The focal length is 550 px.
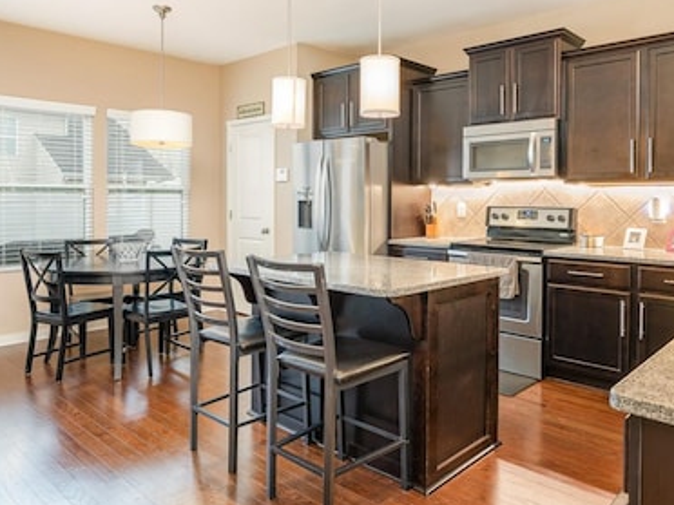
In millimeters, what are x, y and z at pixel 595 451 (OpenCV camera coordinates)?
(1306, 1002, 2712)

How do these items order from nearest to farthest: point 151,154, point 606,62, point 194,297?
point 194,297 < point 606,62 < point 151,154

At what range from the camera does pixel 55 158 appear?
5.16 meters

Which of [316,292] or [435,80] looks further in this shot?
[435,80]

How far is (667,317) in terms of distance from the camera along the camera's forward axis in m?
3.20

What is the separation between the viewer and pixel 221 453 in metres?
2.81

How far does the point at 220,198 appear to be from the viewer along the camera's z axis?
627 centimetres

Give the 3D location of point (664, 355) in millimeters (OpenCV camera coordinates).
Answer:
(735, 231, 1191)

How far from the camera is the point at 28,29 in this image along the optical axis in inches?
192

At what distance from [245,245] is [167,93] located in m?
1.78

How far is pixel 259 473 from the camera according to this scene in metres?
2.61

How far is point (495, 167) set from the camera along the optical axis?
4.18 metres

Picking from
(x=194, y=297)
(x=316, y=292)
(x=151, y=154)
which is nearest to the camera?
(x=316, y=292)

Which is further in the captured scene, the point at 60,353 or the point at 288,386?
the point at 60,353

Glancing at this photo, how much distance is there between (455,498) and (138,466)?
4.88 ft

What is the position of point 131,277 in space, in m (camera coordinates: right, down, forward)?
(-1.46, 0.18, 4.01)

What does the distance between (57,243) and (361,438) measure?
379cm

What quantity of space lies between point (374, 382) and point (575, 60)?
2.76 metres

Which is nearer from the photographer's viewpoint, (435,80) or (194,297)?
(194,297)

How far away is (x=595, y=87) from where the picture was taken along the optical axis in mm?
3691

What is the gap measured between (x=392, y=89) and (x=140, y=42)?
12.1 feet

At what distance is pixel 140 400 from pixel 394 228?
2.45m

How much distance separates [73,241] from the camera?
16.1 ft
